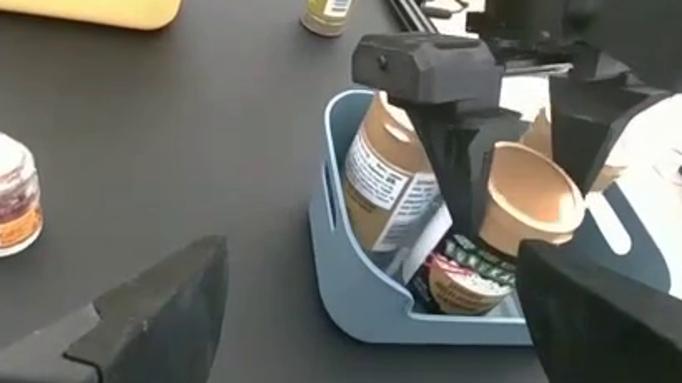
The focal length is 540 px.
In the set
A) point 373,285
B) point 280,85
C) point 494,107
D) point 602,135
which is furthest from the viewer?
point 280,85

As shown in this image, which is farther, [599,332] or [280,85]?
[280,85]

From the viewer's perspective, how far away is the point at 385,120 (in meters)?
0.279

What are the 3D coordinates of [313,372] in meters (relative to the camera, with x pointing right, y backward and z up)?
(-0.015, -0.292, -0.096)

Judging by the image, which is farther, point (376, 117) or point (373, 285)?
point (376, 117)

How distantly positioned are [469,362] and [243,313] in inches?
5.45

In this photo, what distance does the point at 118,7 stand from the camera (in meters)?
0.401

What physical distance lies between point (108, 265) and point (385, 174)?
15.9cm

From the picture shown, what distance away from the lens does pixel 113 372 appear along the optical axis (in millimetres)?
60

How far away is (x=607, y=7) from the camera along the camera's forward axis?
21.3cm

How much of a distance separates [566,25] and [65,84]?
32.1 centimetres

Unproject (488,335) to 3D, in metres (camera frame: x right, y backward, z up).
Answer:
(0.083, -0.310, -0.081)

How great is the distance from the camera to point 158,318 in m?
0.072

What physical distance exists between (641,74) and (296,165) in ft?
0.780

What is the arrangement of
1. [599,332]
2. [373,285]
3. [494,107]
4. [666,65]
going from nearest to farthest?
[599,332]
[666,65]
[494,107]
[373,285]

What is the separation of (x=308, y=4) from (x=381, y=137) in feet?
0.908

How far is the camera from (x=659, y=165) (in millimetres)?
2414

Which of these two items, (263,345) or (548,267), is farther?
(263,345)

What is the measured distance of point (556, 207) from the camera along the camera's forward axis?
26.6 centimetres

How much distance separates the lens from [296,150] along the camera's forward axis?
15.80 inches

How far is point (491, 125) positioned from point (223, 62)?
0.276 metres

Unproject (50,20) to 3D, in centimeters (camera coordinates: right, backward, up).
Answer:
(-22.7, -40.3, 13.3)

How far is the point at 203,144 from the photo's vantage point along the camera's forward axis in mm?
374
